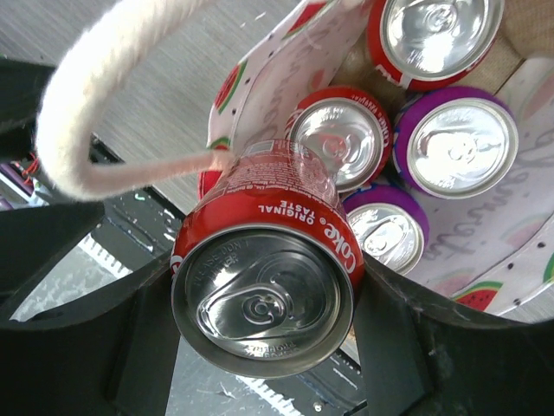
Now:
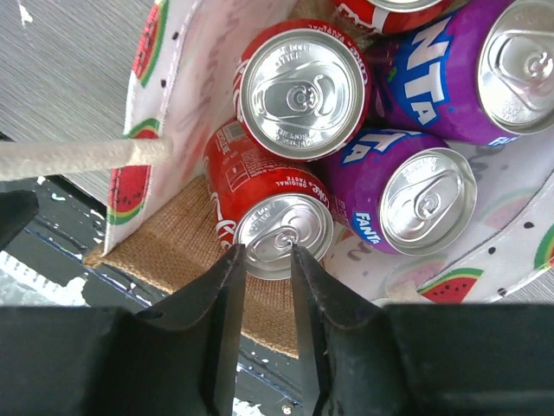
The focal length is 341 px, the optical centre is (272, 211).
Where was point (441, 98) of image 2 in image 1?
moved
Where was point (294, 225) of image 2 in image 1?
moved
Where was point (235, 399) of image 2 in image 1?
[272, 391]
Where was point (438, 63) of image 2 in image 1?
moved
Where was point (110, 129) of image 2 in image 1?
[187, 143]
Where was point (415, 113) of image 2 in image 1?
moved
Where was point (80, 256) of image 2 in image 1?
[151, 248]
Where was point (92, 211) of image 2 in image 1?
[165, 210]
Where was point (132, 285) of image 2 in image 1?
hidden
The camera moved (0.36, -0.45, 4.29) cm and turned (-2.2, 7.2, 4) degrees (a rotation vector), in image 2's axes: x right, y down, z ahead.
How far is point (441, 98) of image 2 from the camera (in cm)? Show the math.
Same point in image 1: it moved, so can't triangulate
Depth by eye ≈ 14.6 cm
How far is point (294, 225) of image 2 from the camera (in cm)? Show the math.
Same point in image 1: it moved, so can't triangulate
Depth by eye ≈ 16.3 cm
